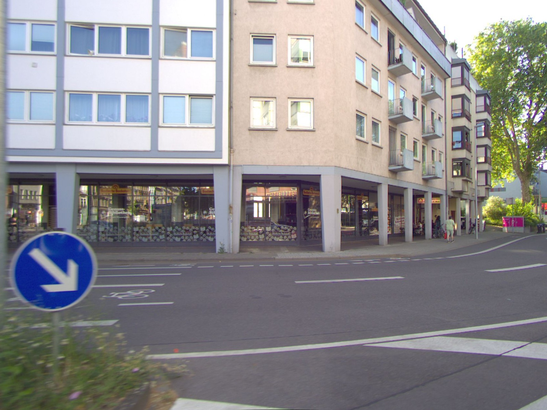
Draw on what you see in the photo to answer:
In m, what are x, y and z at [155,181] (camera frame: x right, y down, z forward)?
(-7.23, -1.39, 20.87)

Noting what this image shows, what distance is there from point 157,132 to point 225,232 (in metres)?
4.99

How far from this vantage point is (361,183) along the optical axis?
2324cm

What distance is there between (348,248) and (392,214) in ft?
47.5

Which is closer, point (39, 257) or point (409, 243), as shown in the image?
point (39, 257)

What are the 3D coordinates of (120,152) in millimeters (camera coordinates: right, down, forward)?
(-6422, -2097, 14286)

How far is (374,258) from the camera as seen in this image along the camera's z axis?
1136 cm

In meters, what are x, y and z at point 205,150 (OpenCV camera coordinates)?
(-2.90, -2.22, 14.45)

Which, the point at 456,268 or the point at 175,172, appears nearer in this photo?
the point at 456,268

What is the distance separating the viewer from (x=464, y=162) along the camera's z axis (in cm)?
3271

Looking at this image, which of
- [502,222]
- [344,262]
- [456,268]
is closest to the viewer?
[456,268]

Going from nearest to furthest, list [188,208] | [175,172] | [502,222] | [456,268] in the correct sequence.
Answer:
[456,268], [175,172], [188,208], [502,222]

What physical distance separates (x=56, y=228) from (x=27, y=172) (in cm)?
1818

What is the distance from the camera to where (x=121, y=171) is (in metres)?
17.0

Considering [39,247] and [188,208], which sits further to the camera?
[188,208]

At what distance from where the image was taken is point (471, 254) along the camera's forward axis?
12329mm

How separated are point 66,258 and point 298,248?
880 cm

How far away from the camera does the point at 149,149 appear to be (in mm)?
14304

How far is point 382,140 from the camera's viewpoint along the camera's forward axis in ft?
62.5

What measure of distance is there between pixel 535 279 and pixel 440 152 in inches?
877

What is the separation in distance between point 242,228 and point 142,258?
6522 mm

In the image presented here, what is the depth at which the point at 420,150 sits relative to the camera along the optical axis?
24.9 metres

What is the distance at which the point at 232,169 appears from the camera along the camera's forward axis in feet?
49.0
